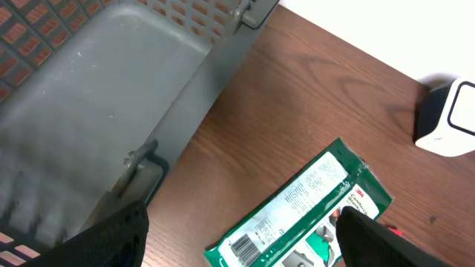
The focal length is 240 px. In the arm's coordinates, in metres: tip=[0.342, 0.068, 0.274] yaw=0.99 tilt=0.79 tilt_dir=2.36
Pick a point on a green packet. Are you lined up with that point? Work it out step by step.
Green packet: at (284, 236)
Where the gripper would land if lowered straight down: (200, 213)
Error right in the image: about 0.123 m
Error up in the image: about -0.033 m
Image right, in the arm's axes = (cos(yaw), sin(yaw)) = (cos(0.99), sin(0.99)) = (0.549, 0.836)
Image up, in the arm's axes = (-sin(yaw), cos(yaw)) = (-0.836, 0.549)
Move = error right * image right + error up * image up = 0.123 * (0.549, 0.836) + (-0.033) * (-0.836, 0.549) = (0.095, 0.085) m
Target = tip + move = (0.342, 0.068) + (0.095, 0.085) = (0.437, 0.153) m
Length of the move = sqrt(0.095^2 + 0.085^2) = 0.127 m
Lined up (within 0.02 m)? 0.127 >= 0.02, so no
